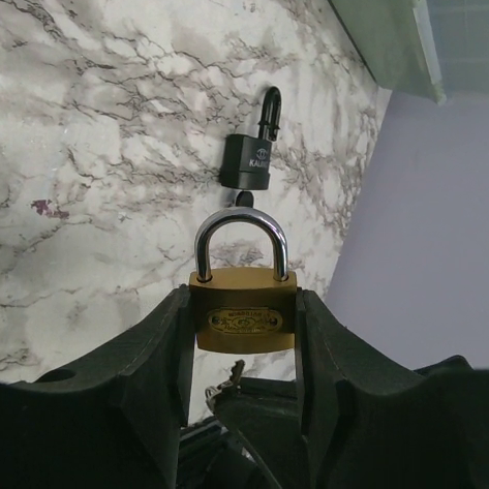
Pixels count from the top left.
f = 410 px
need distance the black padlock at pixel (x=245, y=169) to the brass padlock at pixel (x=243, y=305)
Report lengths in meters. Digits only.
0.245

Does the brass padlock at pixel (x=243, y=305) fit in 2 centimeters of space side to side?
no

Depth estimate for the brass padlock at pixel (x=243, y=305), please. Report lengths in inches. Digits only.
5.4

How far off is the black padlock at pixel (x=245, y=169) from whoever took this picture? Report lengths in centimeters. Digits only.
36.5

